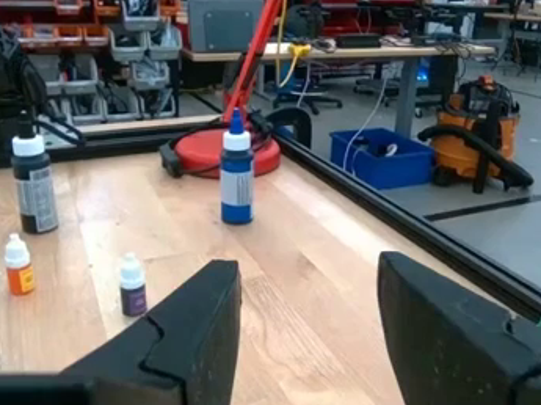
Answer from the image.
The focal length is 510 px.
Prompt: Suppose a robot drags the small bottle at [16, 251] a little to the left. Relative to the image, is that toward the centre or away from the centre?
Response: away from the centre

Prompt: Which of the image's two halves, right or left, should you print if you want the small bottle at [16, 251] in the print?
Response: left

